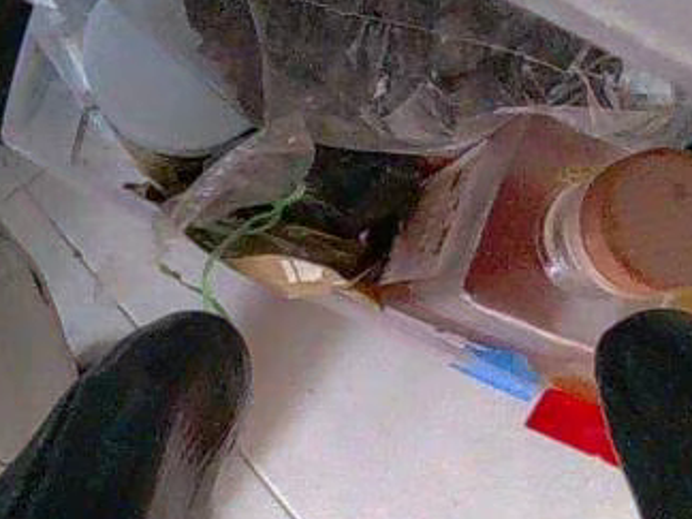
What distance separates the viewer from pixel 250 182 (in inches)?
11.97

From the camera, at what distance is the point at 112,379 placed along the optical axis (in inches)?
3.18

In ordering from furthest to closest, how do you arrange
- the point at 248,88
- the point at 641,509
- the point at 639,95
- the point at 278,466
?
the point at 278,466
the point at 248,88
the point at 639,95
the point at 641,509

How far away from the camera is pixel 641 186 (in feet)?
0.618

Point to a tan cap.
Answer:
(669,221)

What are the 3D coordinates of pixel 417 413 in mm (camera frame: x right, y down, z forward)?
(52, 111, 628)

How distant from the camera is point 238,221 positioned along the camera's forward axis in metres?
0.317

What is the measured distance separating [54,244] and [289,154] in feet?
1.249

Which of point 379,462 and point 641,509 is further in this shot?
point 379,462

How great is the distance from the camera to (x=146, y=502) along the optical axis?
6.7 cm

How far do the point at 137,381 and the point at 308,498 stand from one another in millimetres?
565

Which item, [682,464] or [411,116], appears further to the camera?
[411,116]

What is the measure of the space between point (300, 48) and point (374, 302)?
134 millimetres

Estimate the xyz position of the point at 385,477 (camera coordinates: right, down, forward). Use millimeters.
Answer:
(28, 157, 623)

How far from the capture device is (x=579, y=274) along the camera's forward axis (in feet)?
0.687

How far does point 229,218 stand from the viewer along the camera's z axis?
0.315 metres

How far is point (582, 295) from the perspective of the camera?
228 millimetres

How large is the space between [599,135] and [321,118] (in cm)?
8.7
